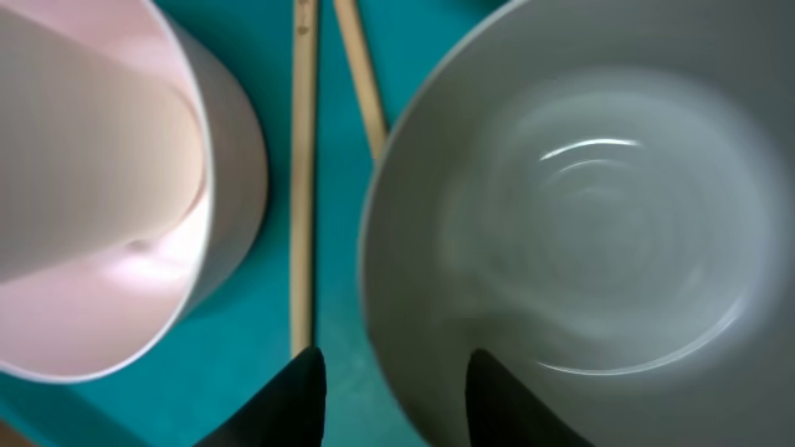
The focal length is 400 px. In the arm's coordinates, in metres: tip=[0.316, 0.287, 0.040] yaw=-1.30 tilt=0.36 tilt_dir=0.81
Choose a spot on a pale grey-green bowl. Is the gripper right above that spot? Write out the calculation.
Pale grey-green bowl: at (596, 236)
Going straight down, the gripper lands at: (393, 369)
Error right in the picture ≈ 0.054 m
Error up in the picture ≈ 0.027 m
Picture right, in the arm's axes = (cos(yaw), sin(yaw)) = (cos(-1.30), sin(-1.30)) = (0.267, -0.964)
Picture up, in the arm's axes = (-sin(yaw), cos(yaw)) = (0.964, 0.267)
Move = error right · picture right + error up · picture up = 0.054 · (0.267, -0.964) + 0.027 · (0.964, 0.267) = (0.040, -0.045) m
Goal = tip + move = (0.316, 0.287) + (0.040, -0.045) = (0.356, 0.242) m
Length of the move = √(0.040² + (-0.045)²) = 0.060 m
Lined up (within 0.02 m)? 0.060 ≥ 0.02, so no
